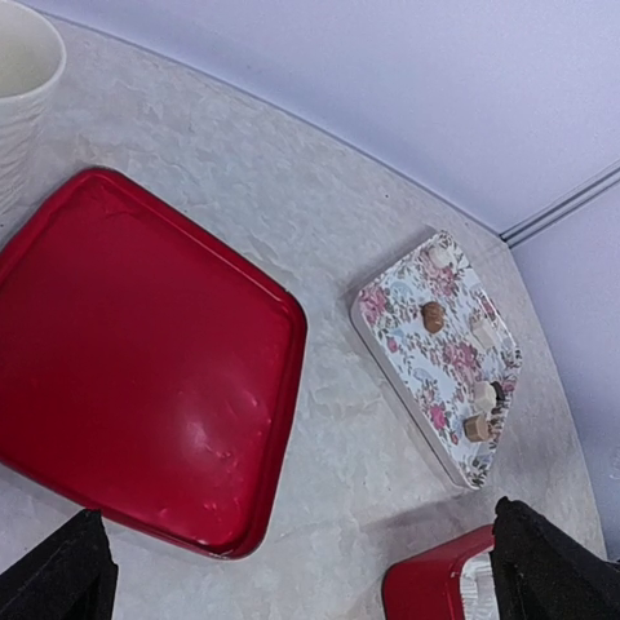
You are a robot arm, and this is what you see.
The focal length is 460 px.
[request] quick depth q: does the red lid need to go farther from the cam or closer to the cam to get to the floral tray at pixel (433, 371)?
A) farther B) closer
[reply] A
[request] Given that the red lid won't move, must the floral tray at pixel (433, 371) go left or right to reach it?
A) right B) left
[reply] B
